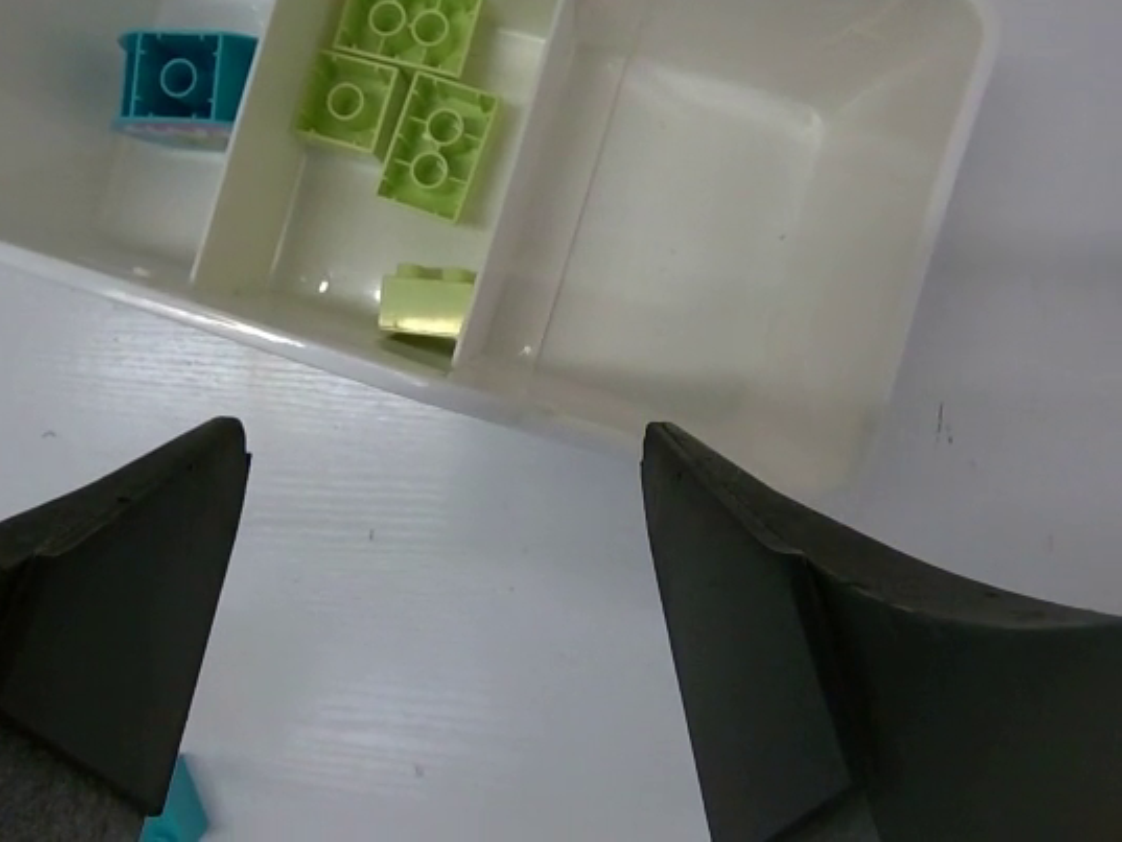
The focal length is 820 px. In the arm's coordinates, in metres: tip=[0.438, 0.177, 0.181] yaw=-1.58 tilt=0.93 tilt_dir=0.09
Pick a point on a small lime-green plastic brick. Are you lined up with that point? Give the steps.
Small lime-green plastic brick: at (423, 299)
Spot straight below the gripper: (489, 419)
Error right in the image ≈ -0.029 m
Error up in the image ≈ 0.038 m
Image right, in the arm's axes = (cos(yaw), sin(yaw)) = (cos(-1.58), sin(-1.58)) = (-0.009, -1.000)
Image up, in the arm's axes = (-sin(yaw), cos(yaw)) = (1.000, -0.009)
Move = error right · image right + error up · image up = -0.029 · (-0.009, -1.000) + 0.038 · (1.000, -0.009) = (0.038, 0.029) m
Target = tip + move = (0.438, 0.177) + (0.038, 0.029) = (0.476, 0.206) m
Length of the move = √(0.038² + 0.029²) = 0.048 m
Lined up (within 0.02 m)? 0.048 ≥ 0.02, so no
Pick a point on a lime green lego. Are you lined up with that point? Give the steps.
Lime green lego: at (408, 21)
Spot straight below the gripper: (489, 419)
Error right in the image ≈ -0.037 m
Error up in the image ≈ 0.139 m
Image right, in the arm's axes = (cos(yaw), sin(yaw)) = (cos(-1.58), sin(-1.58)) = (-0.009, -1.000)
Image up, in the arm's axes = (-sin(yaw), cos(yaw)) = (1.000, -0.009)
Move = error right · image right + error up · image up = -0.037 · (-0.009, -1.000) + 0.139 · (1.000, -0.009) = (0.139, 0.036) m
Target = tip + move = (0.438, 0.177) + (0.139, 0.036) = (0.577, 0.213) m
Length of the move = √(0.139² + 0.036²) = 0.144 m
Lined up (within 0.02 m)? 0.144 ≥ 0.02, so no
